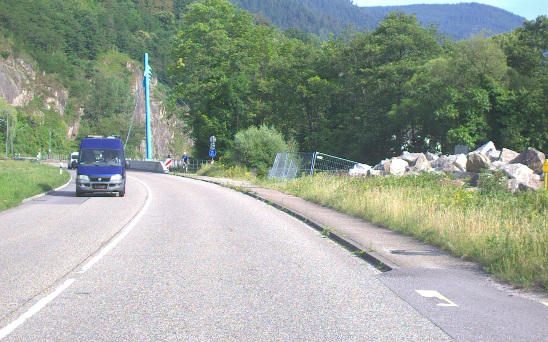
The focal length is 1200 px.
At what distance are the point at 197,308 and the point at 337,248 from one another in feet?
28.3

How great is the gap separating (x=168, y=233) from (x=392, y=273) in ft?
30.5

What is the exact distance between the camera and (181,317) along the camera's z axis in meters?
12.0

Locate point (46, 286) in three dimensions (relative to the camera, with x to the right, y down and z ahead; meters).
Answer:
(-2.79, 1.41, 14.64)

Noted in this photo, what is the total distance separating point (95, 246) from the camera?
2146 centimetres

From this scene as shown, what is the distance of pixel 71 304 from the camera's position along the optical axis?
42.2ft

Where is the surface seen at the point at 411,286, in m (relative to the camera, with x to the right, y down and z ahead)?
(1.72, 1.43, 14.96)

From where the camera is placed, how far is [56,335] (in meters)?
10.6

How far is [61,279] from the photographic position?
51.1 feet

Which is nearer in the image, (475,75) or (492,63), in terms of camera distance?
(492,63)

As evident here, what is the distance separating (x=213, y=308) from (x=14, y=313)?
6.73ft

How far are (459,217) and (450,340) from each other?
1021 cm

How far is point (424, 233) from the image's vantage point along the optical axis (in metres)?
22.5

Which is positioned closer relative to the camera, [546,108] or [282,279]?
[282,279]

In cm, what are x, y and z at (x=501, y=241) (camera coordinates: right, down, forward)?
(310, 95, 1631)

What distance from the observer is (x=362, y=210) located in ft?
103

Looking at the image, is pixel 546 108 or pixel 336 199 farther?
pixel 546 108

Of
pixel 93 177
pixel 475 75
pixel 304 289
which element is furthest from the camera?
pixel 475 75

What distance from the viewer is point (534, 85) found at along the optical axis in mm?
75116

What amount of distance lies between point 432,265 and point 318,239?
6506mm

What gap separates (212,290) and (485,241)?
203 inches

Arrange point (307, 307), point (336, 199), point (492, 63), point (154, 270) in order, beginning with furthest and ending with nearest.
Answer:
point (492, 63) > point (336, 199) > point (154, 270) > point (307, 307)

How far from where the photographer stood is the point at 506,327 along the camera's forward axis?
37.6 ft
